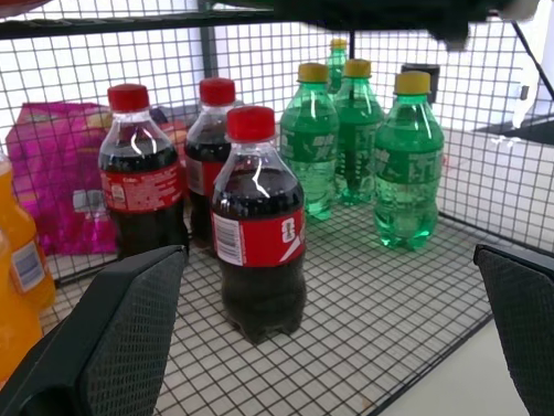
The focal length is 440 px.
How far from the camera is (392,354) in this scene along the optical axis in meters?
0.284

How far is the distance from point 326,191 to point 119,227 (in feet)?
0.670

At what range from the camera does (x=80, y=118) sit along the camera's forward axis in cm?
46.5

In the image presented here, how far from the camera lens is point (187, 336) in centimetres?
30.9

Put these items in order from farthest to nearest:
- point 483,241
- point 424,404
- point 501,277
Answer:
point 483,241
point 424,404
point 501,277

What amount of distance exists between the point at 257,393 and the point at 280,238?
9.5cm

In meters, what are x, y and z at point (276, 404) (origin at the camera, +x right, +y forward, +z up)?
(0.000, 0.250, -0.116)

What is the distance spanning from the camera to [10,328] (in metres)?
0.197

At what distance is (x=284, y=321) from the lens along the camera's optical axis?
296 millimetres

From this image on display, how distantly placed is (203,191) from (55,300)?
146 millimetres

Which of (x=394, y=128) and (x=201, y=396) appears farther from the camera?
(x=394, y=128)

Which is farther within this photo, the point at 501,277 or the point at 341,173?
the point at 341,173

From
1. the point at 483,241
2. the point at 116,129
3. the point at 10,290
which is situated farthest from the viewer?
the point at 483,241

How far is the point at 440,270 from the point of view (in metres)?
0.375

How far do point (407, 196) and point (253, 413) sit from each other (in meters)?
0.226

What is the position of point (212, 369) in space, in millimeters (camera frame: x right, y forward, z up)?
(-42, 278, -105)

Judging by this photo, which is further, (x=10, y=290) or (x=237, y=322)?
(x=237, y=322)

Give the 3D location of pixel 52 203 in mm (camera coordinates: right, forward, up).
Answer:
(-216, 420, 4)

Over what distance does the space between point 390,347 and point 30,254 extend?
10.22 inches

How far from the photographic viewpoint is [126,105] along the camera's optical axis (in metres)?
0.322

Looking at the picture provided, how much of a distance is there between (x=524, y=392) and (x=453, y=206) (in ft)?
1.416

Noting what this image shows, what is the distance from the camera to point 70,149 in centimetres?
44.1

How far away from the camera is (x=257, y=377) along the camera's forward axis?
27.0cm
